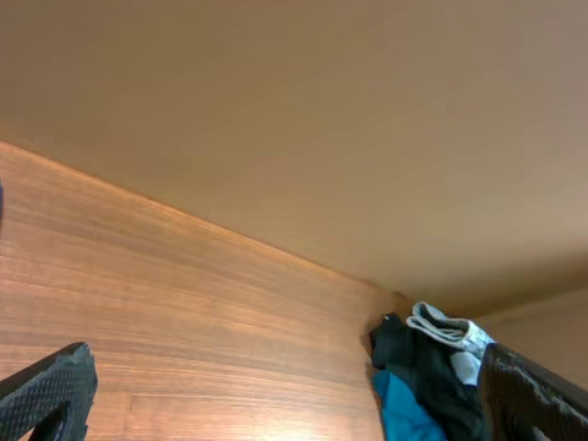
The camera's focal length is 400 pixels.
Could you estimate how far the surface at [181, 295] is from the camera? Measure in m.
Roughly 0.549 metres

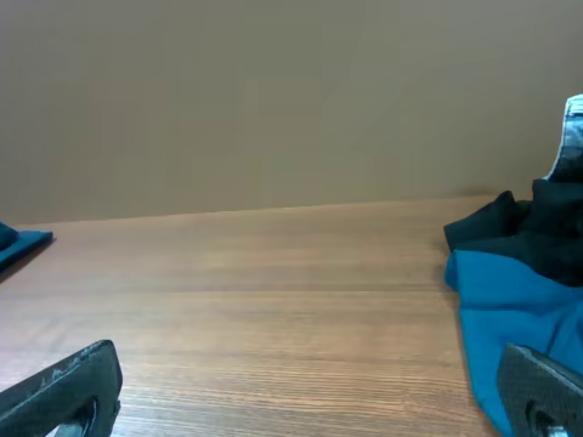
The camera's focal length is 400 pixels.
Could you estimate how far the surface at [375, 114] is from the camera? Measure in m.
Roughly 0.548 metres

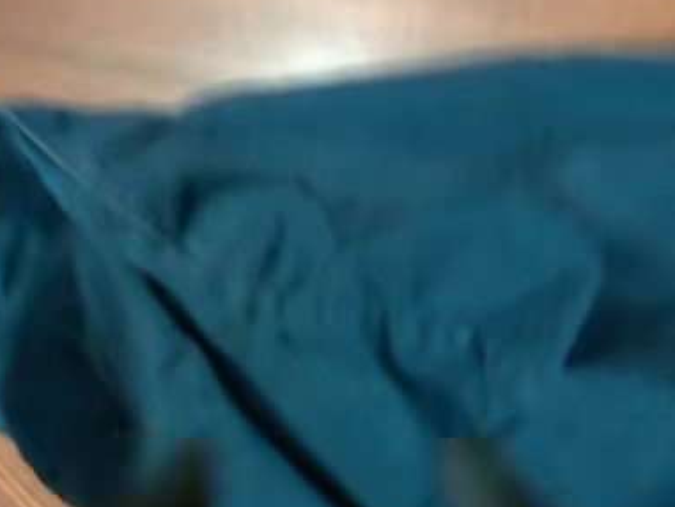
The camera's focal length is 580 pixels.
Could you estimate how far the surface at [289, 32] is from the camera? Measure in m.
Roughly 0.292 metres

